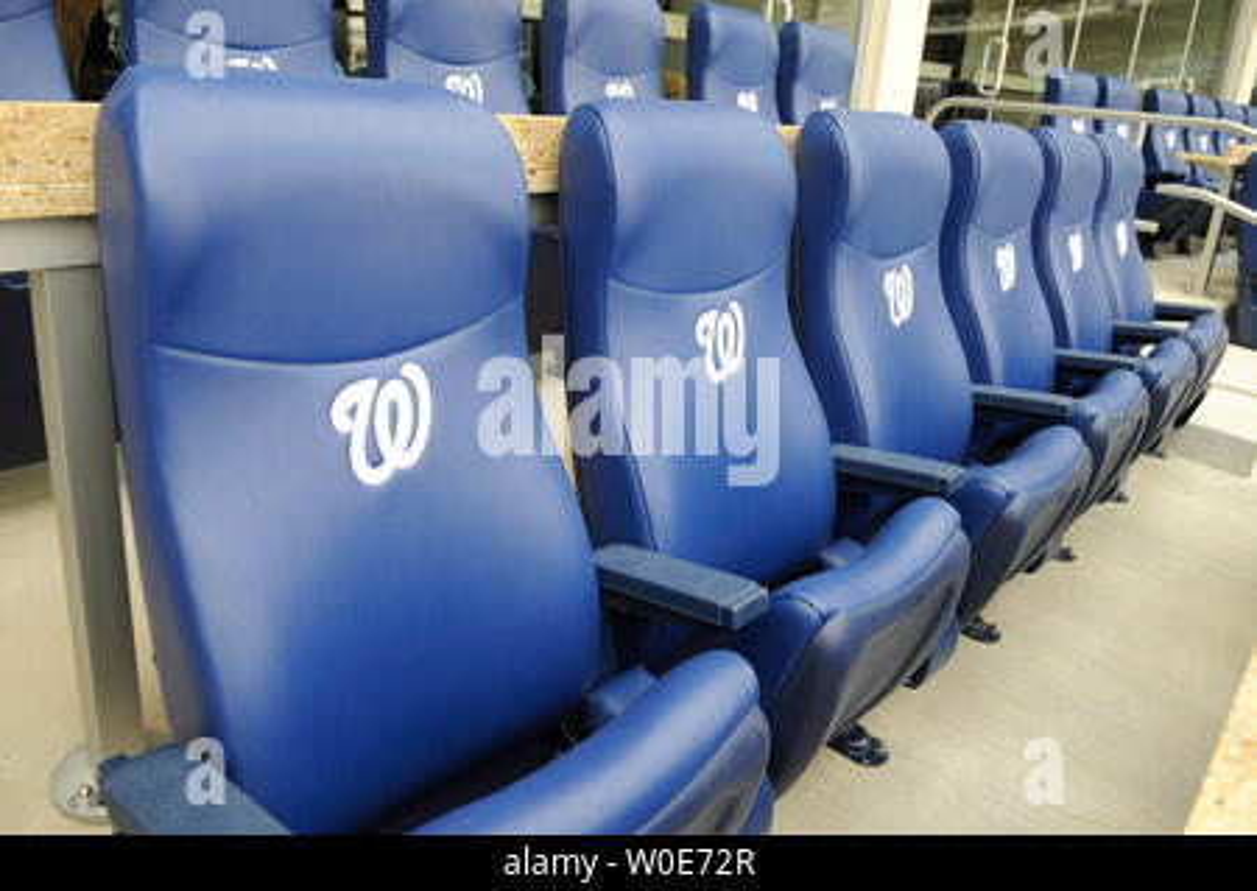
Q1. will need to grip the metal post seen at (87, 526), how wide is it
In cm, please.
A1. 7 cm

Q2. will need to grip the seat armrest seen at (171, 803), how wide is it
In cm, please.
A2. 8 cm

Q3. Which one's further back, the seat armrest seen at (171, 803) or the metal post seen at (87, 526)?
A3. the metal post

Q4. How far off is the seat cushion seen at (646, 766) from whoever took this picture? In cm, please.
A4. 140 cm

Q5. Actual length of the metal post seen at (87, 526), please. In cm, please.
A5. 65 cm

